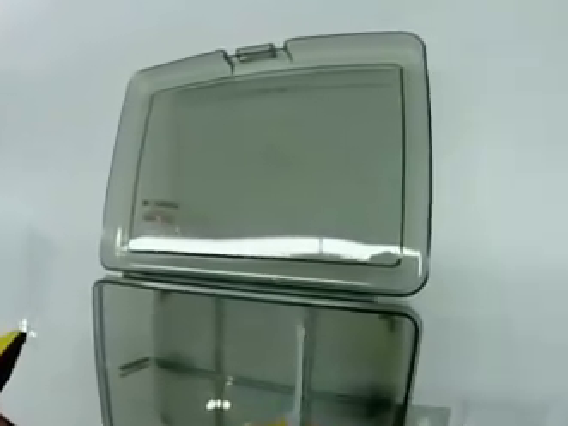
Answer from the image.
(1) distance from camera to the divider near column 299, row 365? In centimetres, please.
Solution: 17.7
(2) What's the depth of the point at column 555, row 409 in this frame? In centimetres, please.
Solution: 12.9
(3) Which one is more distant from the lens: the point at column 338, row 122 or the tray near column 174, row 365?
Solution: tray near column 174, row 365
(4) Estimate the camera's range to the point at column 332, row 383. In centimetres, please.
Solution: 17.0
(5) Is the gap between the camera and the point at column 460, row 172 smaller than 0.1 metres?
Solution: No
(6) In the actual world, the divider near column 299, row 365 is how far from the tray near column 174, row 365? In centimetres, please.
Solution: 8.2
